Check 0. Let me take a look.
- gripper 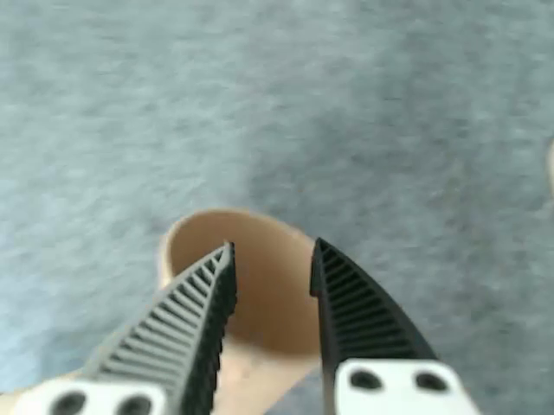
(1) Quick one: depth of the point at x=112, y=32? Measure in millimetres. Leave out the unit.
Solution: 225
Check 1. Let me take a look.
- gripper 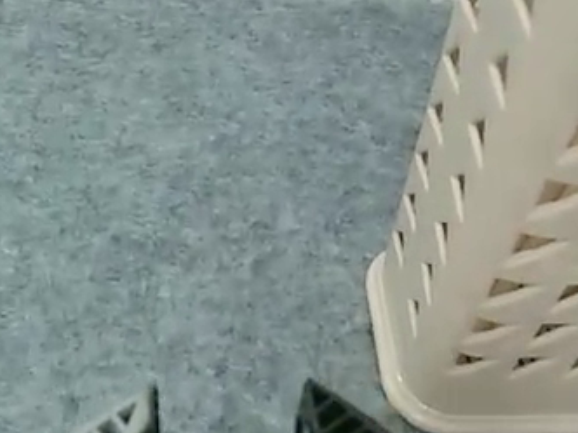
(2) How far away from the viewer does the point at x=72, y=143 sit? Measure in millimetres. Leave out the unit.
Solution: 301
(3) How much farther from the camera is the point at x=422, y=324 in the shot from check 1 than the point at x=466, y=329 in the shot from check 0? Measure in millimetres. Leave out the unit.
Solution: 34
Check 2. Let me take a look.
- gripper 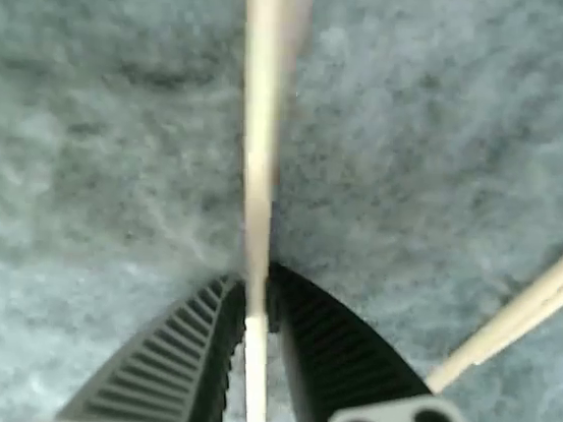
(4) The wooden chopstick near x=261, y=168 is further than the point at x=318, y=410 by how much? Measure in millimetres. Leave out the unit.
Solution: 25
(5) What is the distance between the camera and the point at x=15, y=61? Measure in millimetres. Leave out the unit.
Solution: 97
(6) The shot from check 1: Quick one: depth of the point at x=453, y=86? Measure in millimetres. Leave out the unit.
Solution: 190
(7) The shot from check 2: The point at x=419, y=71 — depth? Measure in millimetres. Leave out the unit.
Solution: 95
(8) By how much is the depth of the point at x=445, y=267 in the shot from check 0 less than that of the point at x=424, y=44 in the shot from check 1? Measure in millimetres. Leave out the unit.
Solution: 182
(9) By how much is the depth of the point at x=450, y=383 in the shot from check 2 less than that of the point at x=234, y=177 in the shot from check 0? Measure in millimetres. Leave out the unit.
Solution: 62
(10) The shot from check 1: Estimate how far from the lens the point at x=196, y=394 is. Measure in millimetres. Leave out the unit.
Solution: 231
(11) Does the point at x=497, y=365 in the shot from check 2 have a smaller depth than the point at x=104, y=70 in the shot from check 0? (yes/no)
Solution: Yes
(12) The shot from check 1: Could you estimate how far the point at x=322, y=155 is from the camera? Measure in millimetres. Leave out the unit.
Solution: 312
